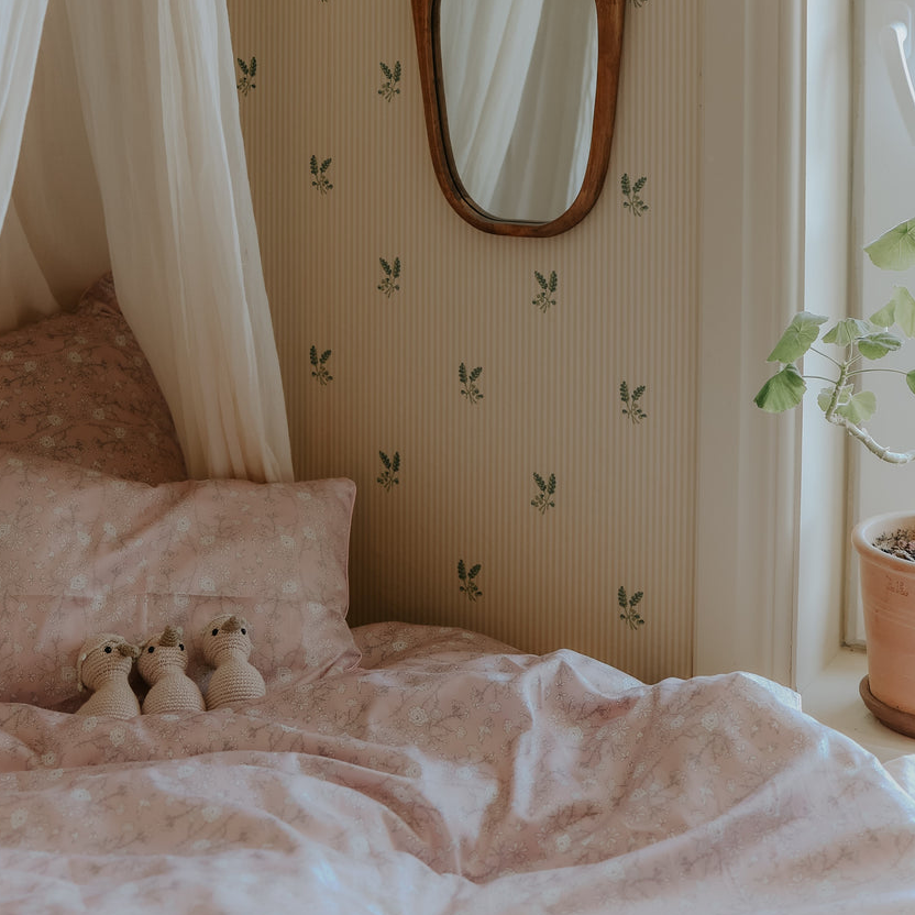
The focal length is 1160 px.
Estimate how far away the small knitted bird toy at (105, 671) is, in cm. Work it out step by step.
Edge pixels: (108, 634), (108, 718)
Physical span: about 10.9 cm
Apparent span = 718 - 634 = 84 px
Distance from the camera = focal length * physical span / apparent span = 1160 * 10.9 / 84 = 150.5 cm
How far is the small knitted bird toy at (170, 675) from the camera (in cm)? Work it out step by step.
Edge pixels: (170, 626), (170, 713)
Physical span: about 11.3 cm
Apparent span = 713 - 626 = 87 px
Distance from the camera = focal length * physical span / apparent span = 1160 * 11.3 / 87 = 150.7 cm
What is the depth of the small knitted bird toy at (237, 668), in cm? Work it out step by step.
Edge pixels: (216, 619), (237, 702)
Physical span: about 11.4 cm
Apparent span = sqrt((237 - 216)^2 + (702 - 619)^2) = 86 px
Distance from the camera = focal length * physical span / apparent span = 1160 * 11.4 / 86 = 153.8 cm
